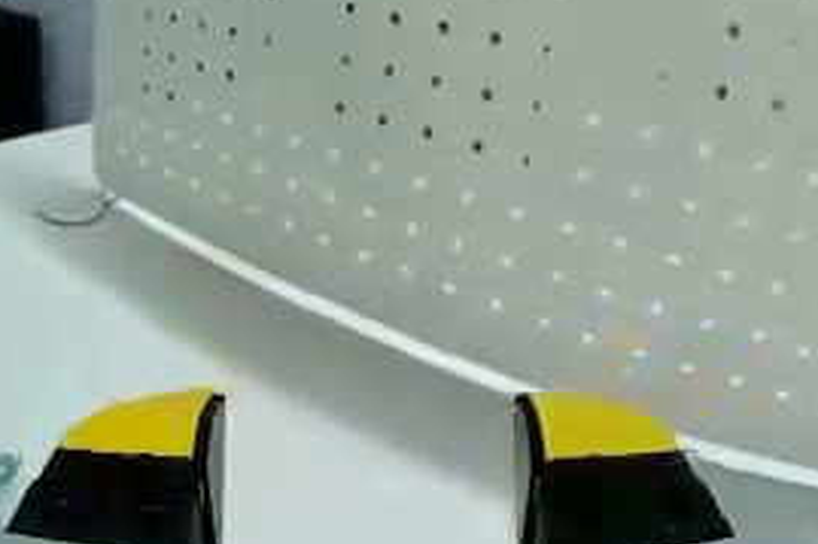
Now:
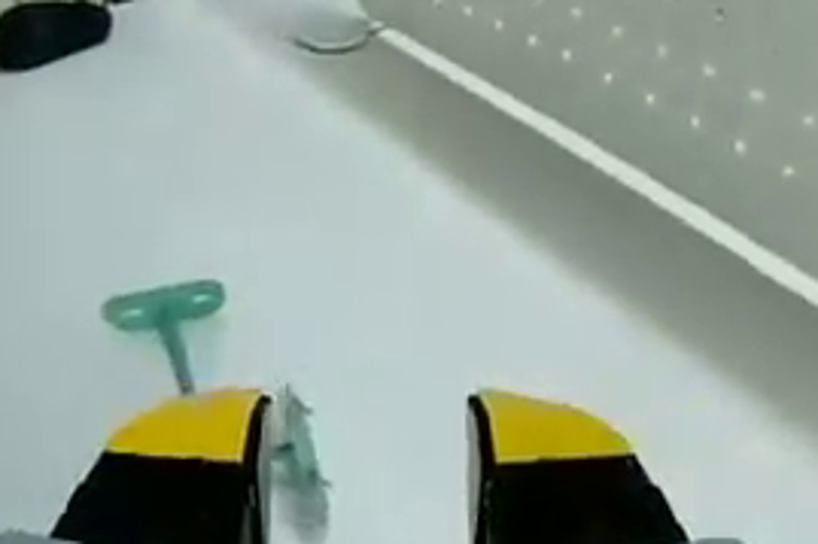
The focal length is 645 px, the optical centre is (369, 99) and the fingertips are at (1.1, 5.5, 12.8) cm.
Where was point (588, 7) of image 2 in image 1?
[306, 180]
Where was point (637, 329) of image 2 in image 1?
[418, 468]
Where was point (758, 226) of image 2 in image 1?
[516, 366]
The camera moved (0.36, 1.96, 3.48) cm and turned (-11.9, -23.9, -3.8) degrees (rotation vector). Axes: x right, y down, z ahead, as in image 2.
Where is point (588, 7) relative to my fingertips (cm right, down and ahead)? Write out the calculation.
Same point in image 1: (306, 180)
Lens distortion: too large to triangulate
Estimated depth ~ 30.1 cm
Right of the camera ~ 10.7 cm
Down from the camera ~ -4.5 cm
From the fingertips = (right, down, depth) - fingertips = (10.7, -4.5, 30.1) - (1.1, 5.5, 12.8) = (9.6, -10.0, 17.3) cm
If I closed now, would that point be between the fingertips? no
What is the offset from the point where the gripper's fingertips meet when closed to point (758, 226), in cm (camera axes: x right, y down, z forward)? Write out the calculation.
Same point in image 1: (516, 366)
Lens distortion: too large to triangulate
Estimated depth ~ 24.6 cm
Right of the camera ~ 17.4 cm
Down from the camera ~ 5.7 cm
From the fingertips = (right, down, depth) - fingertips = (17.4, 5.7, 24.6) - (1.1, 5.5, 12.8) = (16.3, 0.2, 11.8) cm
If I closed now, would that point be between the fingertips? no
